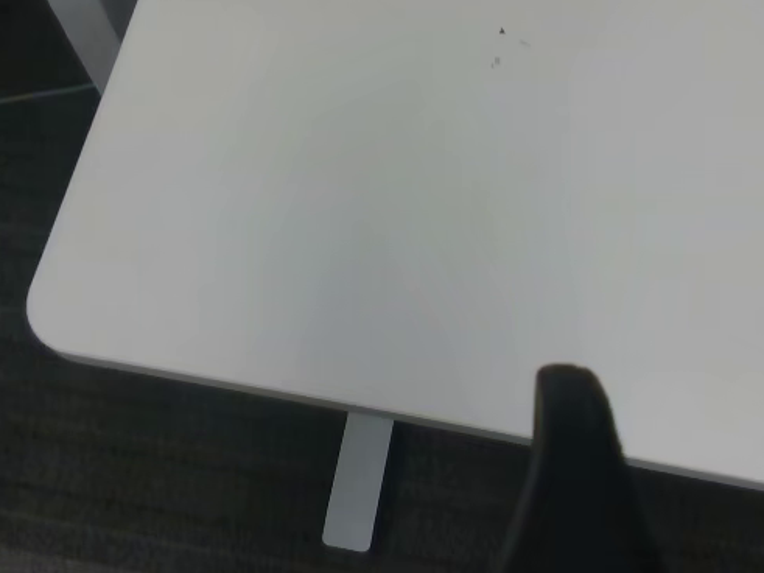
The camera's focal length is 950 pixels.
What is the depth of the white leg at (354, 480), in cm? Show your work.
True span ≈ 6.8 cm
Edges: (334, 477), (380, 486)
Span in pixels = √((380 - 334)² + (486 - 477)²) = 47 px
Depth = focal length × true span / span in pixels = 950 × 6.8 / 47 = 137.4 cm
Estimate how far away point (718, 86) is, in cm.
54.6
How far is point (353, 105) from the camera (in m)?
0.546
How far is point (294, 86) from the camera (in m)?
0.551
